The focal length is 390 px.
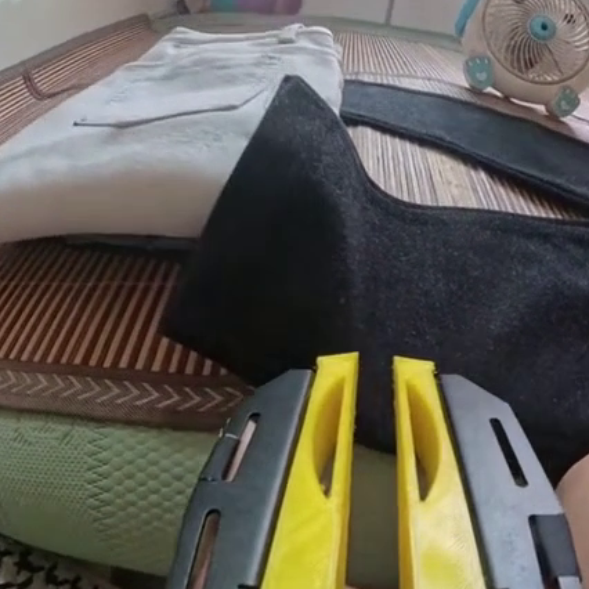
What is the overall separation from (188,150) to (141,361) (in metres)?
0.144

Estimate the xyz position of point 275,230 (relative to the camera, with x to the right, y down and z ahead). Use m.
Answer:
(-0.012, -0.038, 0.233)

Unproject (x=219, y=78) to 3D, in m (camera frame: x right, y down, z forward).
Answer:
(-0.079, -0.206, 0.352)

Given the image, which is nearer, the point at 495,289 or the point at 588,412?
the point at 588,412

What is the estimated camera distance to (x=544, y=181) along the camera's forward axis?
42.3 cm

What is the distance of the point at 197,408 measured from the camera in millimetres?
242

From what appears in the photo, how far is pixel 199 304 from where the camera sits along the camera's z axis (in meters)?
0.222

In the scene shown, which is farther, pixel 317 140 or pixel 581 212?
pixel 581 212

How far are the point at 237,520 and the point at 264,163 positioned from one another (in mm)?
210

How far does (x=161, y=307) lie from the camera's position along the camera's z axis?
0.302 m

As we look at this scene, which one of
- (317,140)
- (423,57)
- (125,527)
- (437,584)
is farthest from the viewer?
(423,57)

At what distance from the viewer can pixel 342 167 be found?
0.265 metres

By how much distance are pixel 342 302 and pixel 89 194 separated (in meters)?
0.187

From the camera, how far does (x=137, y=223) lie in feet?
0.874

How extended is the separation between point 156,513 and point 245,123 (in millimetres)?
264

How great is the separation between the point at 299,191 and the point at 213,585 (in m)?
0.215

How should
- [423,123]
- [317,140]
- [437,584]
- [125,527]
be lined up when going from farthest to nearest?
[423,123] > [317,140] > [125,527] > [437,584]

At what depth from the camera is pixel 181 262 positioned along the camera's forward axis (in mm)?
338

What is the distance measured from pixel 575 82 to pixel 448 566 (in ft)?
3.231

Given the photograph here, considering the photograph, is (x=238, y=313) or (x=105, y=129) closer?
(x=238, y=313)

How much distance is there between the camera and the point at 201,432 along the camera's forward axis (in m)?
0.233

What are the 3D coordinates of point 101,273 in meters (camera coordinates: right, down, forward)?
(-0.170, -0.024, 0.332)

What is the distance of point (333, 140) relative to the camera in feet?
0.900
